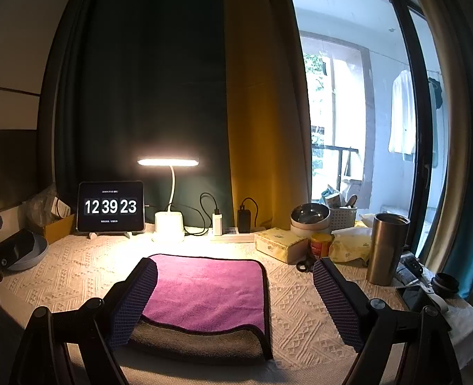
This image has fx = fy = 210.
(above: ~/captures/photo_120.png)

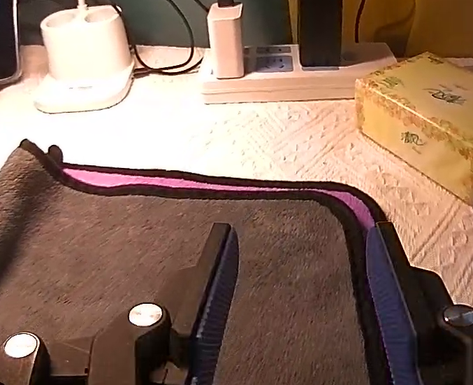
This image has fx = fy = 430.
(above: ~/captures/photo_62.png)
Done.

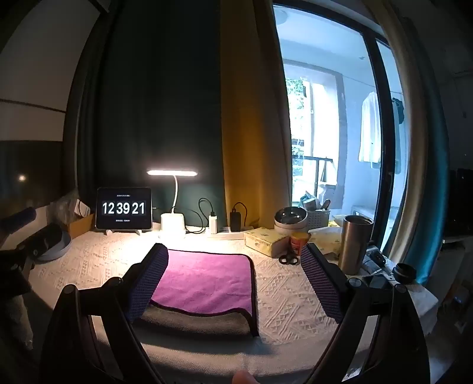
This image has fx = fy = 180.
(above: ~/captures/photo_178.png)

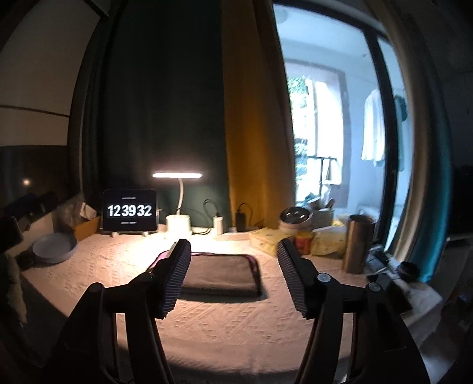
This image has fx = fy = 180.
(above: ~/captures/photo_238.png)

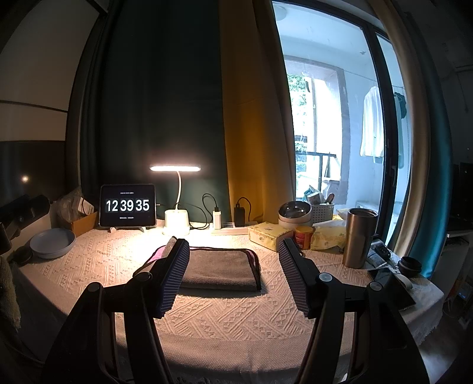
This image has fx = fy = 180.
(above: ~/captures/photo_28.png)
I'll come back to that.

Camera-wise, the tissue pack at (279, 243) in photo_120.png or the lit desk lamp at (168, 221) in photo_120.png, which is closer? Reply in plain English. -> It looks like the tissue pack is nearer.
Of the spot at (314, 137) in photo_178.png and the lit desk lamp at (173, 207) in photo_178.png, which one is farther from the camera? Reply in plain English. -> The spot at (314, 137) in photo_178.png is further.
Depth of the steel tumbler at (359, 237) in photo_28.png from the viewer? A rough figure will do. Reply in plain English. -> Around 37 centimetres.
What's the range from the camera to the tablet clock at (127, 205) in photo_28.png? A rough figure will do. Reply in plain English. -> Roughly 64 centimetres.
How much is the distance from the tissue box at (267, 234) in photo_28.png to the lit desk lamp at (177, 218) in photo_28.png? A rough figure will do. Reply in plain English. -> Best guess: 34 centimetres.
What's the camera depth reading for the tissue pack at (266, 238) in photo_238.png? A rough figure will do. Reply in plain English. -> Somewhere near 56 centimetres.
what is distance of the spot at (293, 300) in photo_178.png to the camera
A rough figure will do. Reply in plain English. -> Looks like 32 centimetres.
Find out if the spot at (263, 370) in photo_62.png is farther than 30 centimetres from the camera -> nope
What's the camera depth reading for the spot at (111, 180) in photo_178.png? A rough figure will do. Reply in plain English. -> Its depth is about 68 centimetres.
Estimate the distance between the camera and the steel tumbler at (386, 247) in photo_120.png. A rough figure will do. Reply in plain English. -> About 36 centimetres.
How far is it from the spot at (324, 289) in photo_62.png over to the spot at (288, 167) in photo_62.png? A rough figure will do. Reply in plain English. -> 12 centimetres
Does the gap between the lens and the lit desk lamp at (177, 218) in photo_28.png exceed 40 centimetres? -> yep
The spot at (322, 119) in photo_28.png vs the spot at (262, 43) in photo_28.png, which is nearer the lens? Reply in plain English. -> The spot at (262, 43) in photo_28.png is closest.
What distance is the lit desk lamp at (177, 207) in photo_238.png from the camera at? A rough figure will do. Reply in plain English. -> Its depth is about 74 centimetres.
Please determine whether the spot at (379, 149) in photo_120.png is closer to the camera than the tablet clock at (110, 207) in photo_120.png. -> nope
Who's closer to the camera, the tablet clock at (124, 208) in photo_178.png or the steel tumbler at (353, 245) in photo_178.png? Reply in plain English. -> Should be the steel tumbler.
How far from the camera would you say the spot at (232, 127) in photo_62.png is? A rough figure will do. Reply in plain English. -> Its depth is about 36 centimetres.
